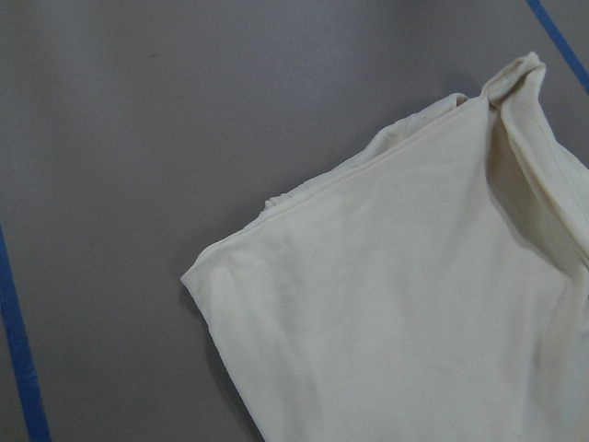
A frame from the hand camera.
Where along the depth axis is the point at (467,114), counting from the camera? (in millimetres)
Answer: 286 millimetres
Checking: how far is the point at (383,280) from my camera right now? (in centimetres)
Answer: 25.1 centimetres
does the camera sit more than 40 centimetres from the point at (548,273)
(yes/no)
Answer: no
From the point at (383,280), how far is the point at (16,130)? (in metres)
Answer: 0.242 metres
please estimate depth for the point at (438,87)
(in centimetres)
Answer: 29.2 centimetres
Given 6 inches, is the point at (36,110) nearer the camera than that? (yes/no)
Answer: no
